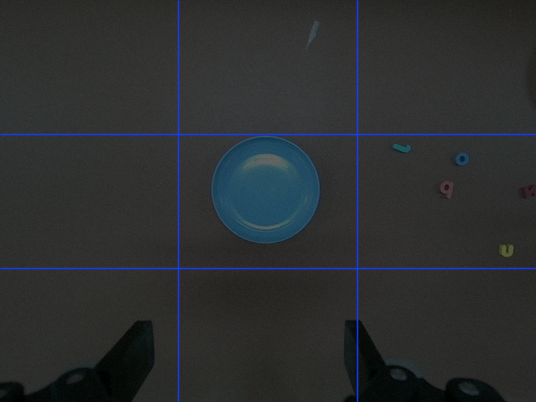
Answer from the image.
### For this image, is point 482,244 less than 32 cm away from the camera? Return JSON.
{"value": false}

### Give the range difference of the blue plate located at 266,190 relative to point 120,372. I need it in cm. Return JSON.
{"value_cm": 49.5}

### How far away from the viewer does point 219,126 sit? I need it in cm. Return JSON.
{"value_cm": 60.1}

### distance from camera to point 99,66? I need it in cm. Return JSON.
{"value_cm": 58.1}

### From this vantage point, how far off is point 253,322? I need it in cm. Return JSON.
{"value_cm": 65.1}

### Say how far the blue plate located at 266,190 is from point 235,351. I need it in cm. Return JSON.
{"value_cm": 33.4}

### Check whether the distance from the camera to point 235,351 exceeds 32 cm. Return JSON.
{"value": true}

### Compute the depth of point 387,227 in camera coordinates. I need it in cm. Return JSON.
{"value_cm": 63.5}

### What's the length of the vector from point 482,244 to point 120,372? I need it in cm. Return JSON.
{"value_cm": 71.3}

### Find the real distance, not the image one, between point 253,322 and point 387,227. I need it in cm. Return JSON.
{"value_cm": 32.5}

